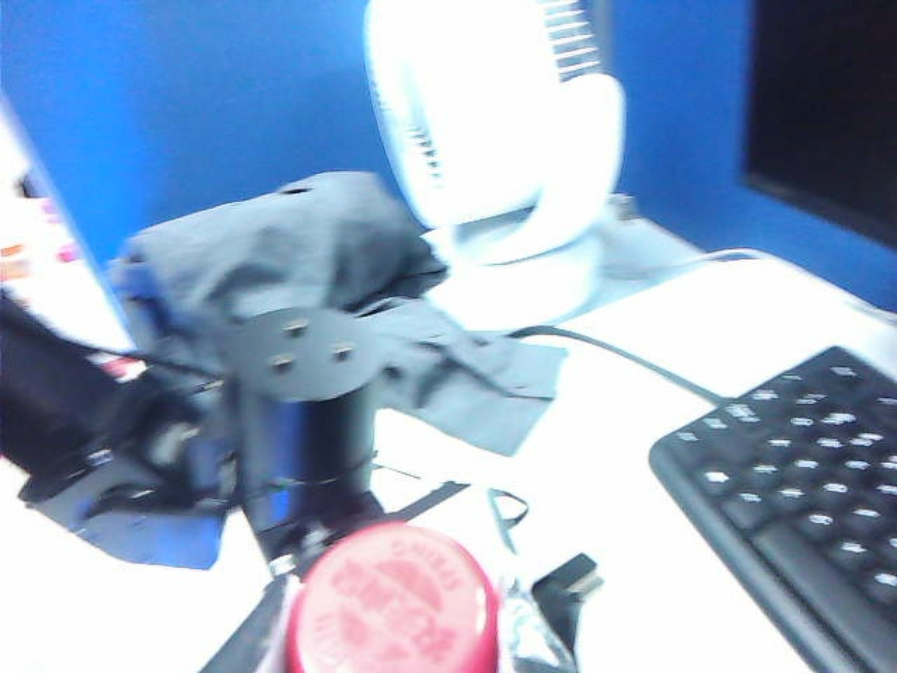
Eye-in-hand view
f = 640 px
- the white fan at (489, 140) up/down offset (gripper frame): 4.8cm down
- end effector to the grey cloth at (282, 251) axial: 37.5cm
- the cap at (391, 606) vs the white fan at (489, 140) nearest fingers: the cap
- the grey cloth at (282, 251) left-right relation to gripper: left
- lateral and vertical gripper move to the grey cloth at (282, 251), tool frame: 12.9cm to the left, 11.5cm down
